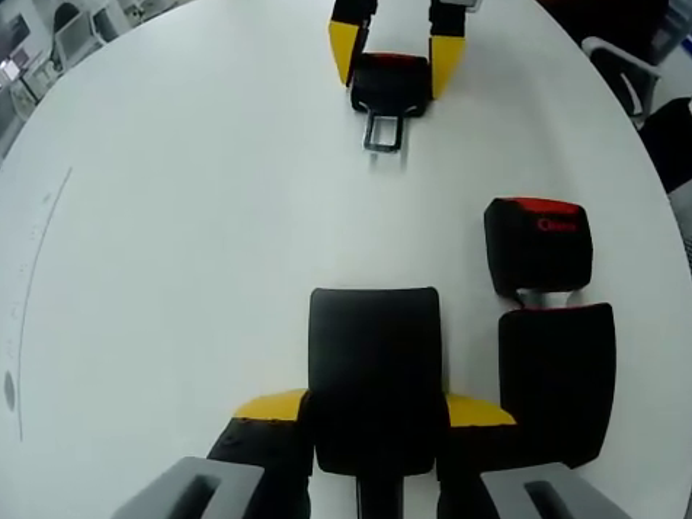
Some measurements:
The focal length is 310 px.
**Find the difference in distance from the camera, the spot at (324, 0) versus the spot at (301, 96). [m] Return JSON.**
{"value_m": 0.075}

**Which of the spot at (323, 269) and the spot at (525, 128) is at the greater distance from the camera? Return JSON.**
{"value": "spot at (525, 128)"}

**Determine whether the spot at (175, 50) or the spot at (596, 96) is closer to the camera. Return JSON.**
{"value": "spot at (596, 96)"}

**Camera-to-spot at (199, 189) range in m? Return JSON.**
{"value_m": 0.176}

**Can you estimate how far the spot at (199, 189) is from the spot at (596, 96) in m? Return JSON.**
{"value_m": 0.338}

